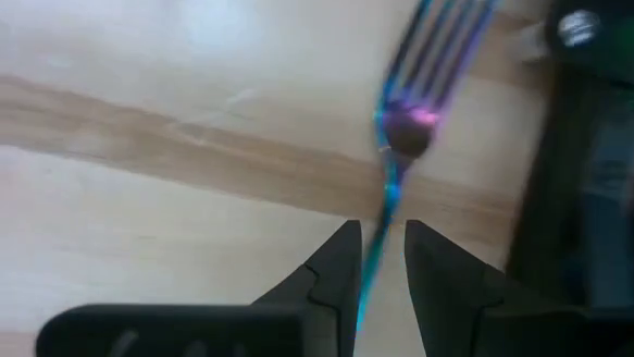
shiny bluish fork position in the image: column 408, row 127
